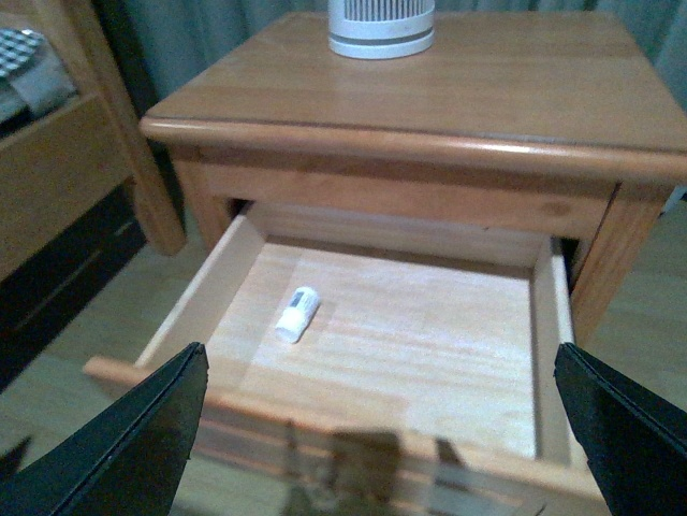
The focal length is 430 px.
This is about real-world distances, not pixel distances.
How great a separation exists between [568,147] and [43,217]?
72.1cm

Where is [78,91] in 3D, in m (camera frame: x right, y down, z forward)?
(-0.444, -0.287, 0.710)

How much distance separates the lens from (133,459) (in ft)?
0.234

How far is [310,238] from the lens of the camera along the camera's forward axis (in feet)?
1.792

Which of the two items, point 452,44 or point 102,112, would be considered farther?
point 102,112

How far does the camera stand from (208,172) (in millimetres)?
441

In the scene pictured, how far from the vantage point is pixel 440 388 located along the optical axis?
39.5 centimetres

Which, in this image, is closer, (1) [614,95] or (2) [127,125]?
(1) [614,95]

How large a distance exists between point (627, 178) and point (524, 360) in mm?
187

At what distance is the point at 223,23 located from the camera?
3.287 feet

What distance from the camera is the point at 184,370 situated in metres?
0.088

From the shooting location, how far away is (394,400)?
39.2 centimetres

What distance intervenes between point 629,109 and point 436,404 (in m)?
0.299

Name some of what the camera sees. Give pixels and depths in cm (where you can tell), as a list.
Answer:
- drawer (252, 396)
- bottle (297, 314): 44.5 cm

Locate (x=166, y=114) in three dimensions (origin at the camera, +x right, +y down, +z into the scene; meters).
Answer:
(-0.168, -0.141, 0.404)

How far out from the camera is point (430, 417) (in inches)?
14.83

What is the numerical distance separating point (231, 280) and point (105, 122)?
495mm

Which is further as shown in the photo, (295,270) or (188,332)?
(295,270)
